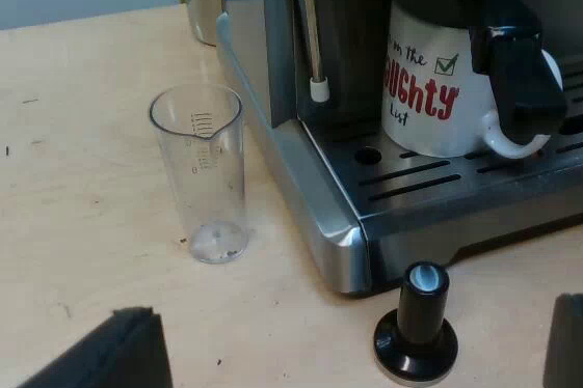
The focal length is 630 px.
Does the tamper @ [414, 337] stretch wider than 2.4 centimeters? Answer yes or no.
yes
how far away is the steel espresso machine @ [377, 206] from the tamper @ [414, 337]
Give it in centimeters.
Roughly 8.3 centimeters.
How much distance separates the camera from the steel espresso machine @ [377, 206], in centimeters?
Roughly 38.8 centimeters.
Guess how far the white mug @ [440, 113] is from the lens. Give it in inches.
The white mug @ [440, 113] sits about 15.6 inches away.
